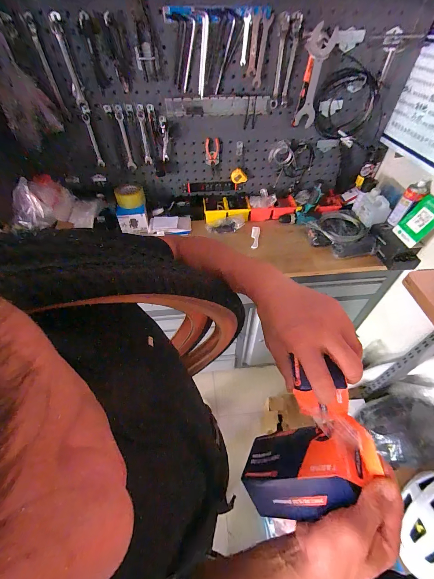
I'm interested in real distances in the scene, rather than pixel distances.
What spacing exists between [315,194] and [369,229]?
0.269m

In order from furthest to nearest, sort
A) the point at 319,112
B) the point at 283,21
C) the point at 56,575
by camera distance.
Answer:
the point at 319,112 > the point at 283,21 > the point at 56,575

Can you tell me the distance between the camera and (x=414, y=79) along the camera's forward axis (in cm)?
88.1

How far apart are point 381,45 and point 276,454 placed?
1201 millimetres

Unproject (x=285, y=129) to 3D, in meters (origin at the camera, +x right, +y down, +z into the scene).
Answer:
(0.271, -0.630, 1.008)

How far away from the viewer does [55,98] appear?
86.2cm

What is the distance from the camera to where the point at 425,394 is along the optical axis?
89.7 cm

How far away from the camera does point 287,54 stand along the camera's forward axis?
0.835 m

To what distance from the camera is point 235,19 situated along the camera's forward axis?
2.483ft

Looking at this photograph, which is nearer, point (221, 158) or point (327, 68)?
point (327, 68)

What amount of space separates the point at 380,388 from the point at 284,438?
917 millimetres

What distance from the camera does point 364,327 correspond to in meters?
1.245

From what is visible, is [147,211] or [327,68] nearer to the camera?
[327,68]

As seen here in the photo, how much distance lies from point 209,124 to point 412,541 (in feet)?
4.899

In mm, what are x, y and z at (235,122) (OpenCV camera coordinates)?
(71, -638, 977)

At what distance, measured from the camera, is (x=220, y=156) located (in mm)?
1077

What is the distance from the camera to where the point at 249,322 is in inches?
48.60

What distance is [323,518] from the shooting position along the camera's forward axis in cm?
28.3

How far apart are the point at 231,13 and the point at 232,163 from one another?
1.466 feet

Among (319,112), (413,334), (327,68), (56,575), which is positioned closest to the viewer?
(56,575)

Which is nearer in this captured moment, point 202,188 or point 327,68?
point 327,68

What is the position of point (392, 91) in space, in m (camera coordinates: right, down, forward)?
(0.640, -0.723, 0.935)

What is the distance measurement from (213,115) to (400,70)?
65.6cm
